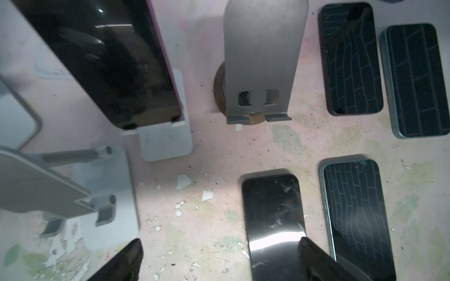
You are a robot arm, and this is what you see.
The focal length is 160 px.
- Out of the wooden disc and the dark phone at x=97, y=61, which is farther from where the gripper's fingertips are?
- The wooden disc
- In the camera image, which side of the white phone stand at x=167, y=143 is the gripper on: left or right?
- Right
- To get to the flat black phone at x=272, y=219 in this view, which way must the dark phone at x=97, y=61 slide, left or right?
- Right
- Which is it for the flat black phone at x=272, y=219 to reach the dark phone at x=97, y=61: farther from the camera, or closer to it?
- Closer
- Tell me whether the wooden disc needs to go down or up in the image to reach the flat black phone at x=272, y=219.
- Down
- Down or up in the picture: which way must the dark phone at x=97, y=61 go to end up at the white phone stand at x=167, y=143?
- Down
